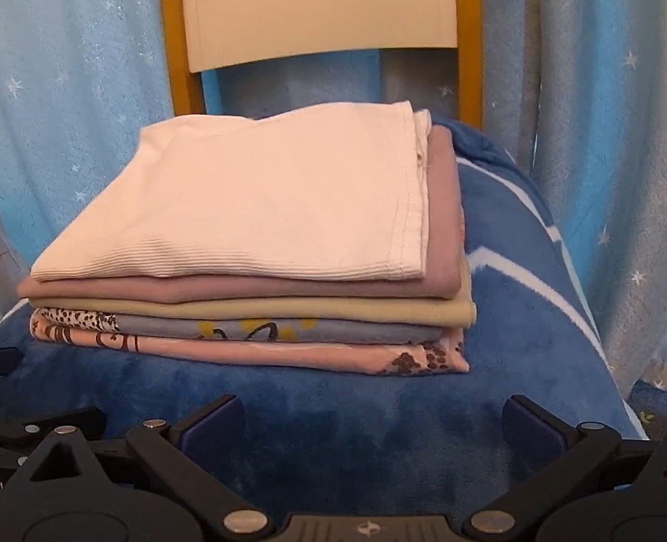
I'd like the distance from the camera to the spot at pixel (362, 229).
It's about 17.8 centimeters away.

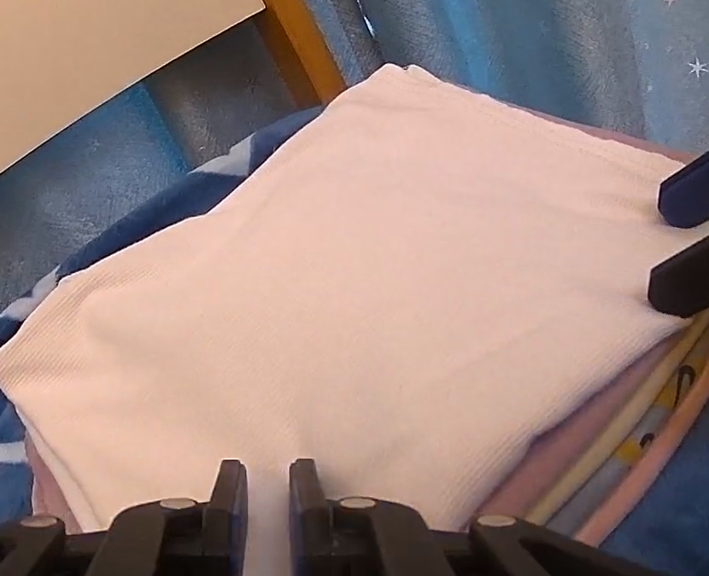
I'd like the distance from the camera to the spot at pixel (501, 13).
It's about 53.8 centimeters away.

